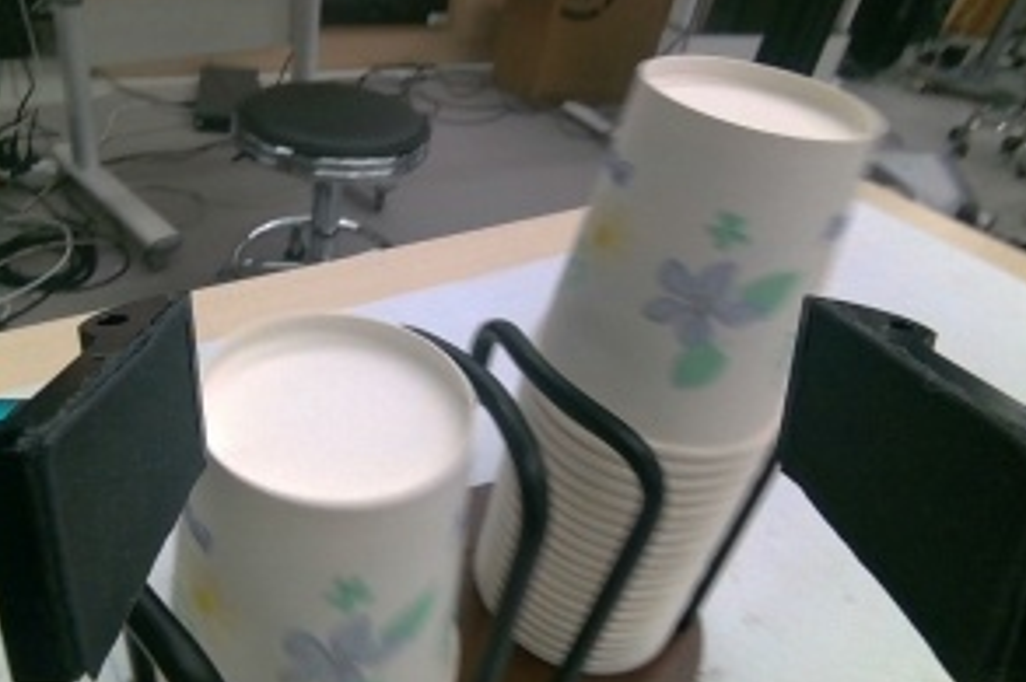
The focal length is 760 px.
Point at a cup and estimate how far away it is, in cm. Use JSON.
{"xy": [737, 162], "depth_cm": 15.5}
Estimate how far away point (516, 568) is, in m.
0.161
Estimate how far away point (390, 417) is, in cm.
13.9
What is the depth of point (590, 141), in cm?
243.4
